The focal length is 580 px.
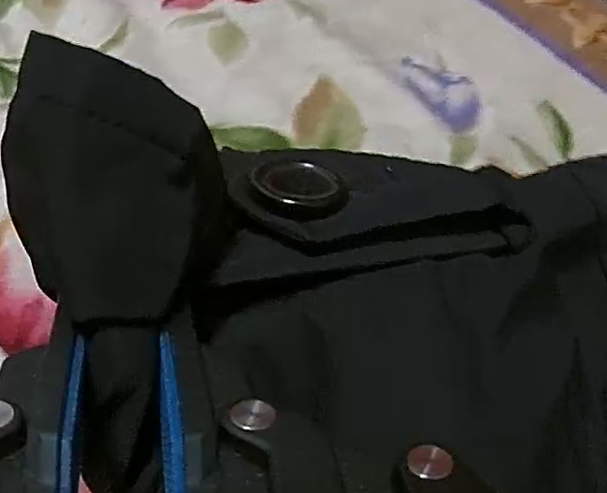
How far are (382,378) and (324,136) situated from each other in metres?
0.277

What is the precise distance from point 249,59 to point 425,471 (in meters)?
0.414

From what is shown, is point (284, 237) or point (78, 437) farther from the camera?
point (284, 237)

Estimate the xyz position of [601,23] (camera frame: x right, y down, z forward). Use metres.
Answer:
(0.341, -0.214, 0.535)

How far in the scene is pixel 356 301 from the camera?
5.76 inches

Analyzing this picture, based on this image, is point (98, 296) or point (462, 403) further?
point (462, 403)

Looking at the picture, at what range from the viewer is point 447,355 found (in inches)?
5.71

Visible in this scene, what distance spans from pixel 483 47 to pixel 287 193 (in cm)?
43.3

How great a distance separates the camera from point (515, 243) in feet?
0.538

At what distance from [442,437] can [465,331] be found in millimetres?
28

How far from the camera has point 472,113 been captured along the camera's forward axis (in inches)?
17.74

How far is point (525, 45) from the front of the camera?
1.694 feet

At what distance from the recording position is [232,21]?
18.73 inches

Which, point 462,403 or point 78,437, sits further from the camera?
point 462,403

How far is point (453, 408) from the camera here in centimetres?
14.1

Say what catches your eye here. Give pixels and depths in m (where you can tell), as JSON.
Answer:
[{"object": "black garment", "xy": [466, 342], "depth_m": 0.148}, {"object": "metal snap button", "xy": [297, 183]}]

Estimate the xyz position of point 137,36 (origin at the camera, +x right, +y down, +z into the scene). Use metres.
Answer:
(-0.134, -0.176, 0.445)

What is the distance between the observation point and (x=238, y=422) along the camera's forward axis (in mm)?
79
